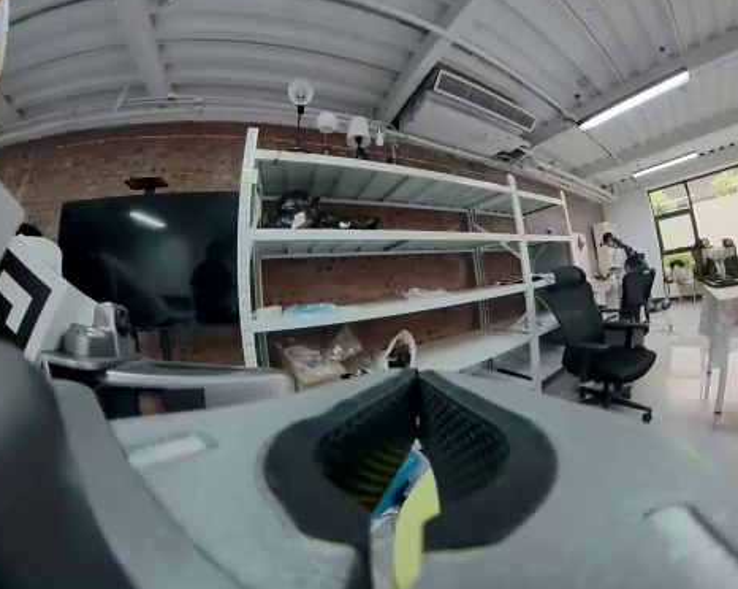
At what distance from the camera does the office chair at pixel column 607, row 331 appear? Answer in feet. 4.8
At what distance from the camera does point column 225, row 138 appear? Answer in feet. 5.2
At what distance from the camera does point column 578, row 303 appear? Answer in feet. 4.7
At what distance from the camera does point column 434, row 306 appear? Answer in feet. 4.7
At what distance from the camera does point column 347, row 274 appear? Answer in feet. 6.3
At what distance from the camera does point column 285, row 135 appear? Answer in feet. 5.7
